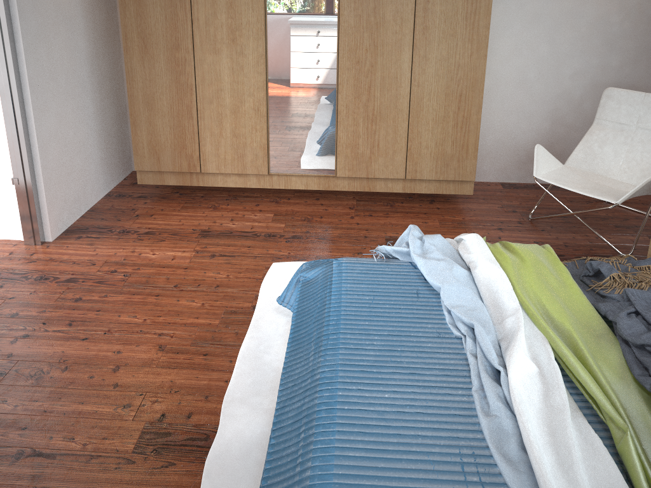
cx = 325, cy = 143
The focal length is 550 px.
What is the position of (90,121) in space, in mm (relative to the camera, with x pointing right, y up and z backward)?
(-1508, 144, -3562)

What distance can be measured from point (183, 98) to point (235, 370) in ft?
6.03

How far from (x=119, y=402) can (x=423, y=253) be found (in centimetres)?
127

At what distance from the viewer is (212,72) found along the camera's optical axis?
11.2 feet

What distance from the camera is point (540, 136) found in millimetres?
4006

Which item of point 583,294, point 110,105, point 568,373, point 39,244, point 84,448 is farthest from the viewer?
point 110,105

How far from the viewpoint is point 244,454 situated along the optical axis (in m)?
1.75

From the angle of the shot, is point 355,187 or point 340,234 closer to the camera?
point 340,234

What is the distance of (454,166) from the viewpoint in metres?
3.48

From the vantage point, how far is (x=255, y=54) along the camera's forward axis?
335 centimetres

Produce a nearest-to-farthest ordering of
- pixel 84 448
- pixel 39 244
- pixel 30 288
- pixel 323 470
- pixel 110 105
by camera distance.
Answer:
1. pixel 323 470
2. pixel 84 448
3. pixel 30 288
4. pixel 39 244
5. pixel 110 105

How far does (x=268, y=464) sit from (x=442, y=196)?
2.60 metres

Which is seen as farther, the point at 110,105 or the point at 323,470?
the point at 110,105

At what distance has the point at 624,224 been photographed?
3.45 meters

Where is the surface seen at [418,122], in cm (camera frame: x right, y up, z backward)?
(57, 13, -342)

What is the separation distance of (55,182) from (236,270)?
120 centimetres

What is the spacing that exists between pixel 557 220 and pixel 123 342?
2613 mm

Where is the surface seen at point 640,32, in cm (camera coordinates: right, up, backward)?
(213, 75, -376)

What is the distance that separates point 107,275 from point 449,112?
83.8 inches

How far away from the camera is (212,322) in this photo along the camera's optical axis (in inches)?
96.0

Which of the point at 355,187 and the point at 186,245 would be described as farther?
the point at 355,187

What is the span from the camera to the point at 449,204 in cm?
371

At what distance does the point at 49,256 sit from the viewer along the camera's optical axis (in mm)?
2984
